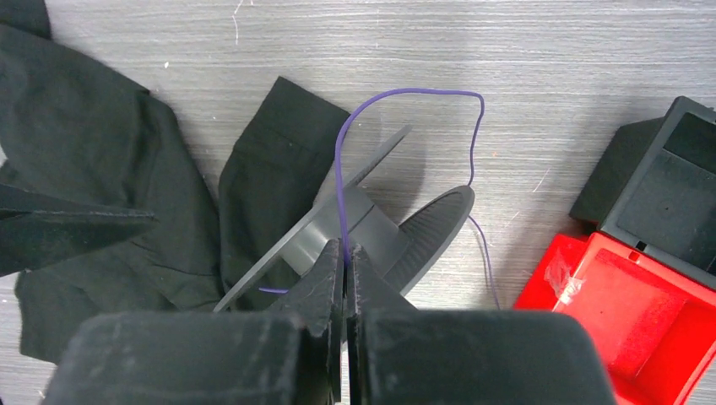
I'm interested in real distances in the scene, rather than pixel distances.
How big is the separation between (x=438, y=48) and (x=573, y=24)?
131 mm

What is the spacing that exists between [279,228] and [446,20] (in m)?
0.267

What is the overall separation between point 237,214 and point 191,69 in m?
0.162

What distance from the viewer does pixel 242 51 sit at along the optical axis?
1.239 ft

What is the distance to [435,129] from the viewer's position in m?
0.370

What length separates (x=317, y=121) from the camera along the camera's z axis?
0.361 meters

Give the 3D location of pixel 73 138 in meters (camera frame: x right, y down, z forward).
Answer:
(-0.295, -0.072, 0.380)

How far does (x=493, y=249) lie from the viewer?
0.376 meters

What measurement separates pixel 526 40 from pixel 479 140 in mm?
107

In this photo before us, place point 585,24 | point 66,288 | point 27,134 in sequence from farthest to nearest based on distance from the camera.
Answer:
point 66,288, point 27,134, point 585,24

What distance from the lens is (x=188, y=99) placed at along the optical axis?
0.386m

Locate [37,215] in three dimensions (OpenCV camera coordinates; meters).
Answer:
(-0.128, 0.003, 0.147)

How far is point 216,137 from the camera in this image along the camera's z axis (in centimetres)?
38.8

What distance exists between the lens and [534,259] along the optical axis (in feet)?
1.228

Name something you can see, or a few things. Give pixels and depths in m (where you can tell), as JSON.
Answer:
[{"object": "black box", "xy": [662, 191], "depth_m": 0.356}, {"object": "grey spool", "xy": [366, 221], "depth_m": 0.256}, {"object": "thin purple wire", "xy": [405, 90]}]

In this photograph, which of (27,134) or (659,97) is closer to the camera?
(659,97)

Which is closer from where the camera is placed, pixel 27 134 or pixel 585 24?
pixel 585 24

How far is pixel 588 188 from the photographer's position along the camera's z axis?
0.352 metres
